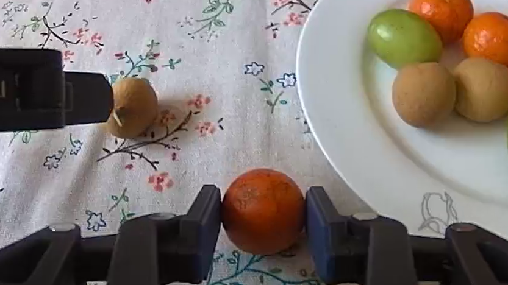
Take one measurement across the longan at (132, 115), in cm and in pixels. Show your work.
True size ≈ 3.1 cm
Endpoints: (128, 139), (139, 77)
Apparent size = sqrt((139 - 128)^2 + (139 - 77)^2) = 63 px
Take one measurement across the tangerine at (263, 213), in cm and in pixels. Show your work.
True size ≈ 2.8 cm
Endpoints: (263, 168), (263, 256)
Apparent size = 256 - 168 = 88 px
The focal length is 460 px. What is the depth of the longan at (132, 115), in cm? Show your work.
Depth = focal length * true size / apparent size = 460 * 3.1 / 63 = 22.6 cm
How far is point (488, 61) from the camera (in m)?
0.181
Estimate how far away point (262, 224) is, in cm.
13.0
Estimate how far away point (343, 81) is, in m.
0.207
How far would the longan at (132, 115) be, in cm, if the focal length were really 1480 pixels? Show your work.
Depth = focal length * true size / apparent size = 1480 * 3.1 / 63 = 72.8 cm
